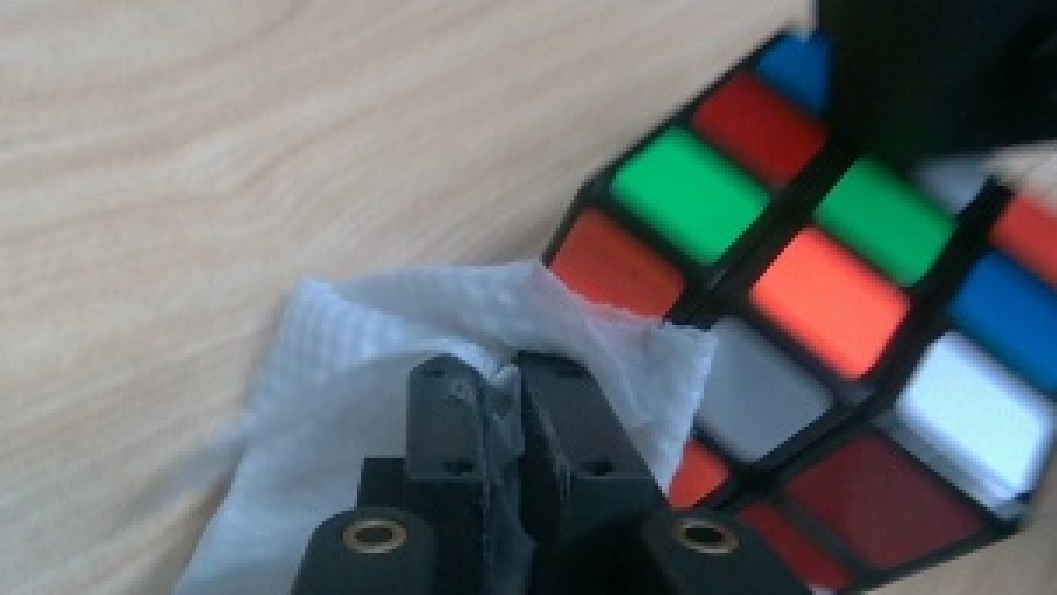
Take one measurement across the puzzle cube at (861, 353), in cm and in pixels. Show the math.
Real size ≈ 5.4 cm
Opposite edges: (604, 168), (1039, 481)
Apparent size = sqrt((1039 - 604)^2 + (481 - 168)^2) = 536 px
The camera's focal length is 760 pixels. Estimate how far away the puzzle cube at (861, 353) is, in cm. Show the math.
Distance from the camera = focal length * real size / apparent size = 760 * 5.4 / 536 = 7.7 cm
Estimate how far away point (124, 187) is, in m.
0.138
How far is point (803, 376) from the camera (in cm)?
7.9
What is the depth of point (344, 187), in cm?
15.0
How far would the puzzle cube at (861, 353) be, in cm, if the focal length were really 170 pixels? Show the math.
Distance from the camera = focal length * real size / apparent size = 170 * 5.4 / 536 = 1.7 cm
